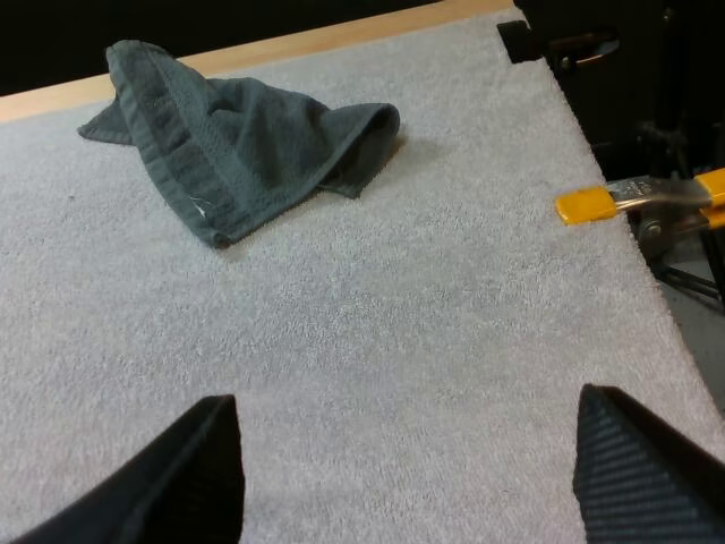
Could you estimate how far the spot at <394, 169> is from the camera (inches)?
20.3in
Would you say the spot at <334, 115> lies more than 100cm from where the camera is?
no
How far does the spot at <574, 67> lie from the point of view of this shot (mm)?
606mm
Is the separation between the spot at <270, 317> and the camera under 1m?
yes
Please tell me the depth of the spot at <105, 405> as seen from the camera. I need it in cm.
42.2cm
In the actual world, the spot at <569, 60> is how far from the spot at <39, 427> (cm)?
49.9cm
